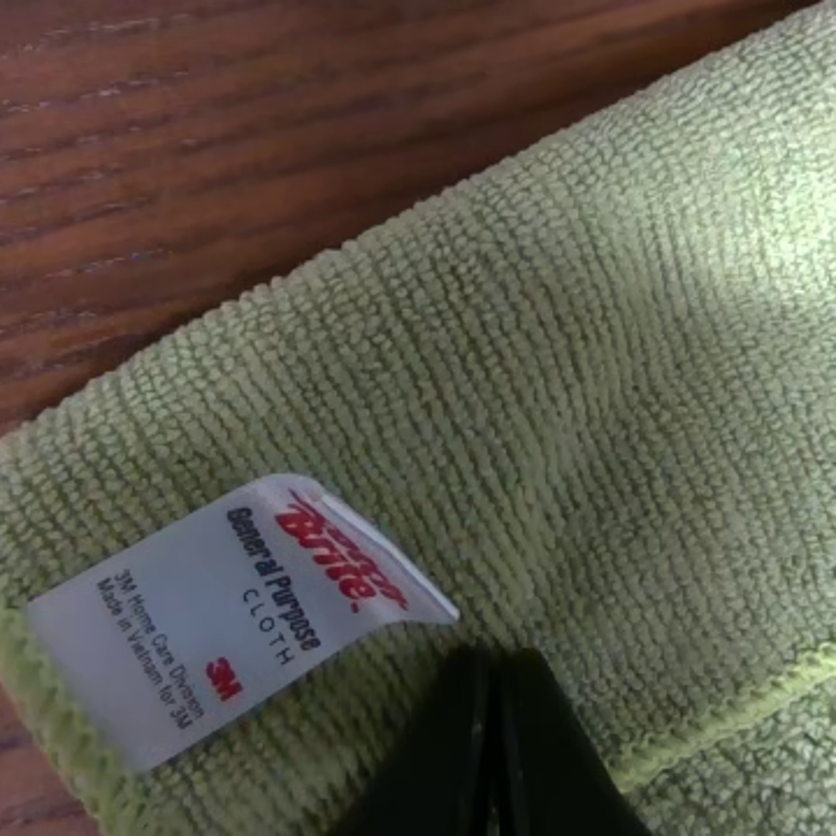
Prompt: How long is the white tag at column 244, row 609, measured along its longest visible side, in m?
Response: 0.039 m

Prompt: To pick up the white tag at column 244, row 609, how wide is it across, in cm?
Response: 2.3 cm

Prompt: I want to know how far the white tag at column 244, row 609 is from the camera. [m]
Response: 0.087 m

